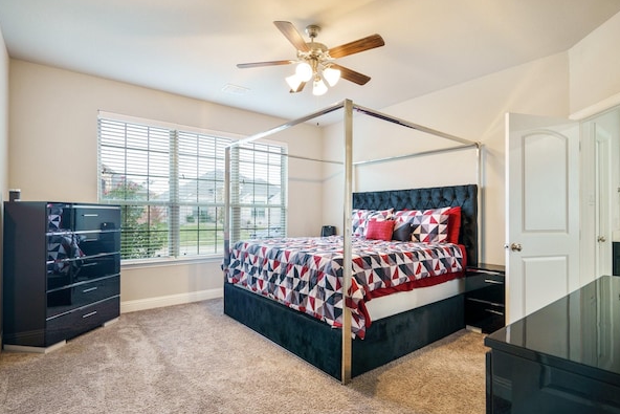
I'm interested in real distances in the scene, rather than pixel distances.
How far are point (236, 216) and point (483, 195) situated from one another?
325 cm

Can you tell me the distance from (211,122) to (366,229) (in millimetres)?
2579

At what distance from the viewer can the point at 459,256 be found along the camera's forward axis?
3.23 meters

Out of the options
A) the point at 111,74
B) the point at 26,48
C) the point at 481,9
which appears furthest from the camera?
the point at 111,74

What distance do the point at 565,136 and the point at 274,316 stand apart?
3.01 meters

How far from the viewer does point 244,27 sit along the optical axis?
2.67 meters

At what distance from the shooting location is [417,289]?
2.68 m

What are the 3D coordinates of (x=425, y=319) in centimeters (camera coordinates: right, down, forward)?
(100, 97, 274)

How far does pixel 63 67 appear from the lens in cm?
344

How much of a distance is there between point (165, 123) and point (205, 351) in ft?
9.36

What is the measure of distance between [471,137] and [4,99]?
4707 mm

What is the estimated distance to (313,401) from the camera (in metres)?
1.94

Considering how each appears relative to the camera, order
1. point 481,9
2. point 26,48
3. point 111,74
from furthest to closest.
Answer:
point 111,74 → point 26,48 → point 481,9

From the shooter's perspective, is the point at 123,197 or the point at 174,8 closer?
the point at 174,8

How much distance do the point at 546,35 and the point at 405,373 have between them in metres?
3.01

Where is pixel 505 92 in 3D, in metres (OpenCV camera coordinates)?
(2.08, -1.21, 3.40)

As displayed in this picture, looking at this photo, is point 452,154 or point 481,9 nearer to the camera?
point 481,9

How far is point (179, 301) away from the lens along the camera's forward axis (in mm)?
4139

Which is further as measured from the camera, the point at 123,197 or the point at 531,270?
the point at 123,197

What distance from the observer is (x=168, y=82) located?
3.80 meters

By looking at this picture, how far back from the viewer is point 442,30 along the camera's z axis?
2.67 m

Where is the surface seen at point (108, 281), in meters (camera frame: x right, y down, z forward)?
(-2.08, 0.77, 3.33)

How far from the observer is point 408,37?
2.78 metres
